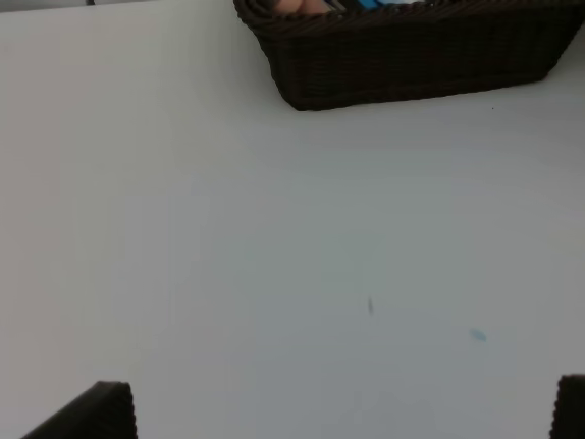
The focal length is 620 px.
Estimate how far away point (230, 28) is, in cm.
55.0
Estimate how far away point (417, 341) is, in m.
0.37
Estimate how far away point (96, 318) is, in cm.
38.4
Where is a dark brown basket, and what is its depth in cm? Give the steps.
Position in the image: (414, 61)
Endpoints: (265, 55), (561, 55)
Span in pixels = 561 − 265 = 296 px
Real span ≈ 21.7 cm
Depth = focal length × real span / span in pixels = 620 × 21.7 / 296 = 45.5 cm
